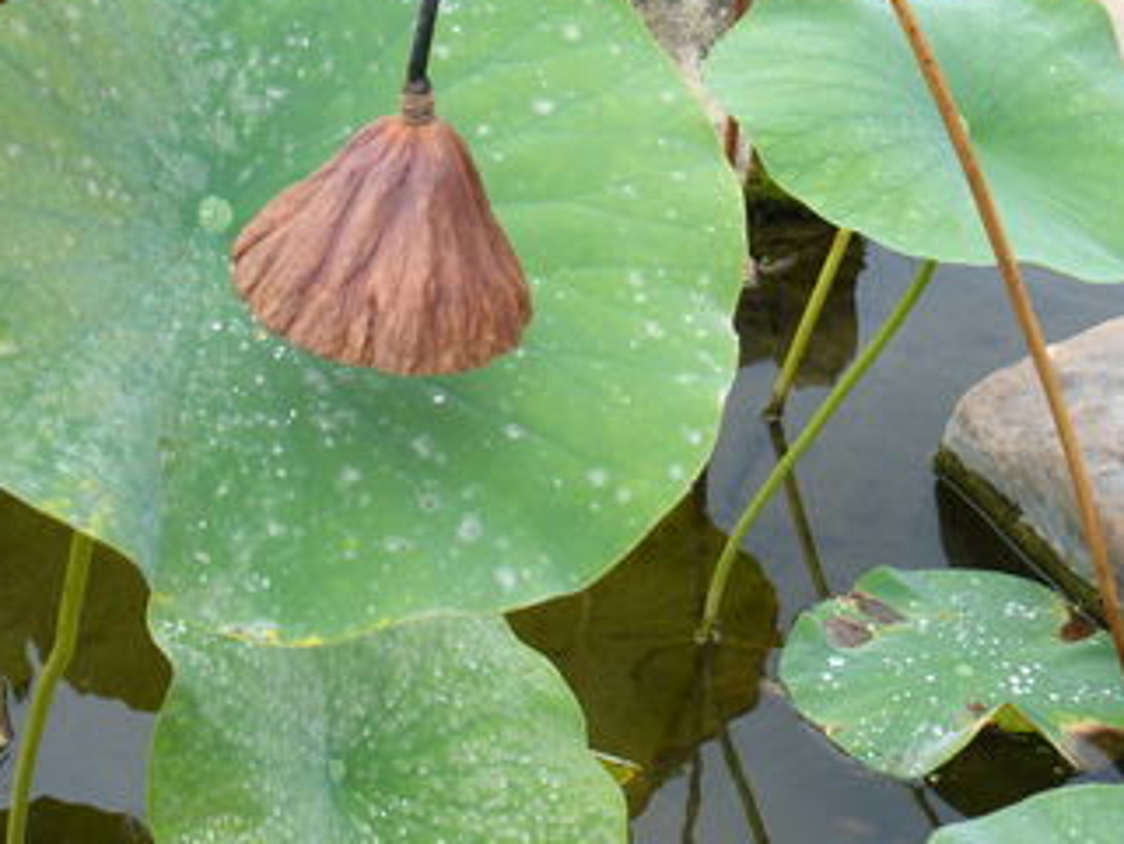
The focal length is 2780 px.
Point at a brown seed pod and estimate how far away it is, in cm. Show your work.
Pixel: (390, 253)
Edge pixels: (243, 232), (526, 281)
Span in the image = √((526 − 243)² + (281 − 232)²) = 287 px
Actual span ≈ 9.4 cm
Distance from the camera = focal length × actual span ÷ span in the image = 2780 × 9.4 ÷ 287 = 91.1 cm
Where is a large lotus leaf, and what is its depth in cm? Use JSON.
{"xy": [166, 159], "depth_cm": 103.8}
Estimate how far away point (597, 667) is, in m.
1.413
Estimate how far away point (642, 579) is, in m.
1.476
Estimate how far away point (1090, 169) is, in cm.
127.9
